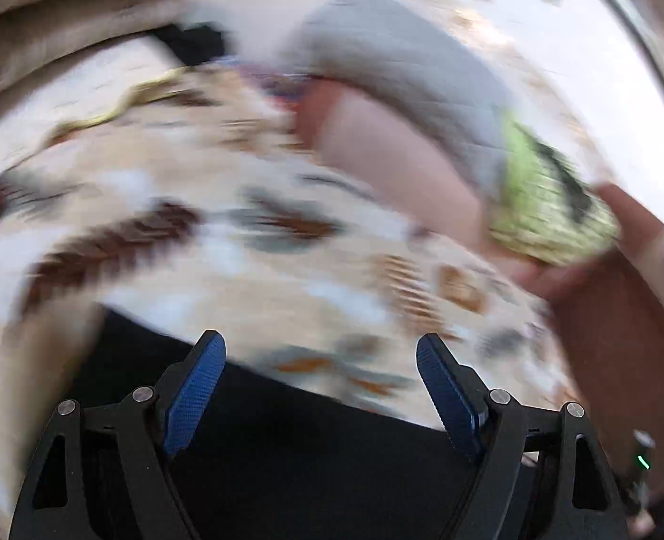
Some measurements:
What distance is pixel (237, 271) from the camera at? 240 mm
What's the 3D distance the pants @ (315, 465) to pixel (154, 94)? 517 mm
Report the depth value at the pants @ (315, 465). 144 mm
How far back from the lens is pixel (199, 111)? 408 mm
Is the gap between the camera and pixel (435, 313) smaller than 200 mm? (Y/N) N
the depth at pixel (425, 158)? 600 mm
Pixel (175, 333) — depth? 172 mm
